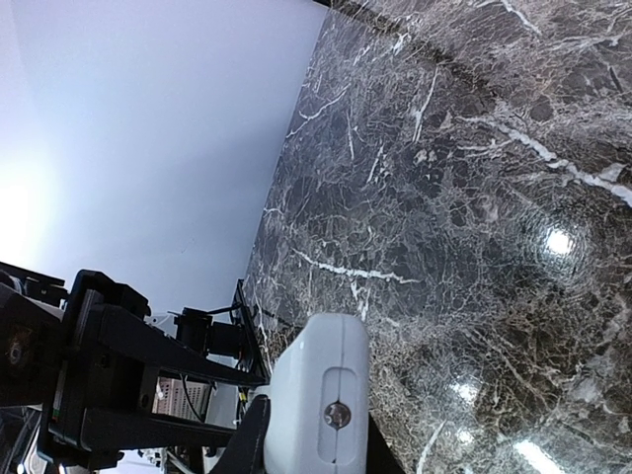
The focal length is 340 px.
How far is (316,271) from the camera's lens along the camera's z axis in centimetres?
39.3

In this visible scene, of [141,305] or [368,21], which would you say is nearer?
[141,305]

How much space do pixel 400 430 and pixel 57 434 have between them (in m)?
0.145

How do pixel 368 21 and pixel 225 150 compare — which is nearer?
pixel 368 21

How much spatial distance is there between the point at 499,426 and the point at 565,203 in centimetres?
11.5

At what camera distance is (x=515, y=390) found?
5.22 inches

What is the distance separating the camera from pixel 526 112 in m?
0.159

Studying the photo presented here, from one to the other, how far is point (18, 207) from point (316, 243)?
0.718m

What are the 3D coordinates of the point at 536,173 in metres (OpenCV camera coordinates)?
(0.122, -0.034, 0.149)

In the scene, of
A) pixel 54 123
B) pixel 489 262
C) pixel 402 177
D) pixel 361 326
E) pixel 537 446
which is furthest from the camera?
pixel 54 123

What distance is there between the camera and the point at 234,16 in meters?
0.634

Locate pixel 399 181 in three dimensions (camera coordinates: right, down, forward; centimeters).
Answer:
(7.8, -4.7, 27.4)

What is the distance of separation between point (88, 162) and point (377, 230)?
65.6cm

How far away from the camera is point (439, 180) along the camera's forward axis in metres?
0.226

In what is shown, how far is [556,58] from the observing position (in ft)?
0.454

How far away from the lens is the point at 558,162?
13.7 cm

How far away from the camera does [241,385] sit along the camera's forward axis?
142mm

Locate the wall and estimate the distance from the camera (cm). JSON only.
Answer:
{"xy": [118, 129], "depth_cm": 62.9}
